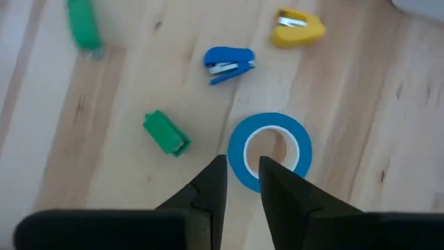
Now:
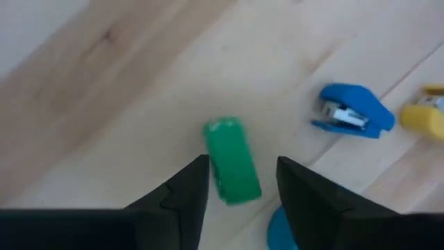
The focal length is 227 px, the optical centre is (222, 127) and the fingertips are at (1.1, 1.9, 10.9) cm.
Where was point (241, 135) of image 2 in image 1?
[164, 116]
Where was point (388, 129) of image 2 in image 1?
[253, 58]
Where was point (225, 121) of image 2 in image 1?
[149, 113]
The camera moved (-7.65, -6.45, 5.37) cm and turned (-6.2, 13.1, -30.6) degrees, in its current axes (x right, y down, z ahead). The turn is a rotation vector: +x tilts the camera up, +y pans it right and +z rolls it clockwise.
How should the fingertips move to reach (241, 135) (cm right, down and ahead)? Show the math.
Match in image 1: (164, 116)
Lens distortion: small
With the camera's turn undone = (164, 116) rotated by (6.2, -13.1, 30.6) degrees = (128, 45)
Shift in x = 128 − 241 = -113 px
Pixels from centre = 128 − 222 = -94 px
Depth = (focal length × move right − pixels from centre × move ahead) / shift = (227 × (-7.65) − (-94) × 5.37) / (-113) = (-1736.55 − (-504.78)) / (-113) = -1231.77 / (-113) = 10.9 cm
Right of the camera = (x − centre x) × depth / focal length = (241 − 222) × 10.9 / 227 = 0.9 cm
Down from the camera = (y − centre y) × depth / focal length = (135 − 127) × 10.9 / 227 = 0.4 cm
Offset = (right, down, depth) − fingertips = (0.9, 0.4, 10.9) − (1.1, 1.9, 10.9) = (-0.2, -1.5, 0.0) cm
If I closed now, would that point be between the fingertips? maybe
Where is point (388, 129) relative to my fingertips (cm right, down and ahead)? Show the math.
Match in image 1: (253, 58)
Lens distortion: small
With the camera's turn undone = (253, 58) rotated by (6.2, -13.1, 30.6) degrees = (241, 46)
Shift in x = 241 − 388 = -147 px
Pixels from centre = 241 − 222 = 19 px
Depth = (focal length × move right − pixels from centre × move ahead) / shift = (227 × (-7.65) − 19 × 5.37) / (-147) = (-1736.55 − 102.03) / (-147) = -1838.58 / (-147) = 12.5 cm
Right of the camera = (x − centre x) × depth / focal length = (388 − 222) × 12.5 / 227 = 9.1 cm
Down from the camera = (y − centre y) × depth / focal length = (129 − 127) × 12.5 / 227 = 0.1 cm
Offset = (right, down, depth) − fingertips = (9.1, 0.1, 12.5) − (1.1, 1.9, 10.9) = (8.0, -1.8, 1.6) cm
If I closed now, would that point be between the fingertips? no
